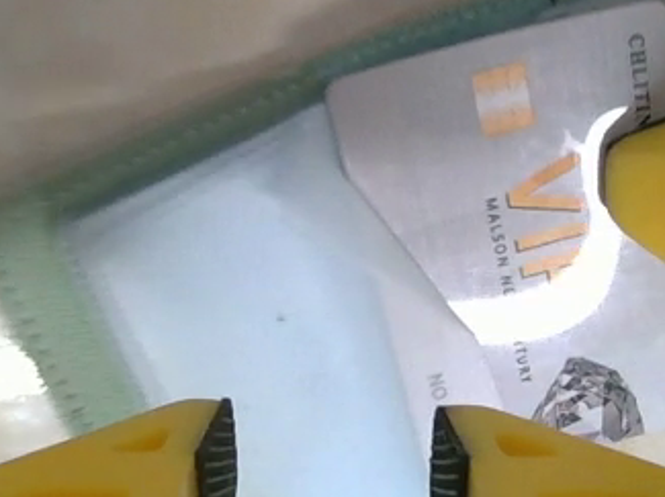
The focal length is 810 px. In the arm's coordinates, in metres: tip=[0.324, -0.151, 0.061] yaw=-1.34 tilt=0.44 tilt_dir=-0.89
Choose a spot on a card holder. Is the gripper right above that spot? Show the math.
Card holder: pixel (203, 262)
Where the gripper would land: (226, 282)
Gap right in the image ≈ -0.003 m
Gap up in the image ≈ 0.004 m
Image right, in the arm's axes = (cos(yaw), sin(yaw)) = (cos(-1.34), sin(-1.34)) = (0.229, -0.973)
Image up, in the arm's axes = (-sin(yaw), cos(yaw)) = (0.973, 0.229)
Move = gap right × image right + gap up × image up = -0.003 × (0.229, -0.973) + 0.004 × (0.973, 0.229) = (0.003, 0.004) m
New position = tip + move = (0.324, -0.151) + (0.003, 0.004) = (0.327, -0.147) m
Length of the move = √(0.003² + 0.004²) = 0.005 m
Lined up (within 0.02 m)? 0.005 < 0.02, so yes
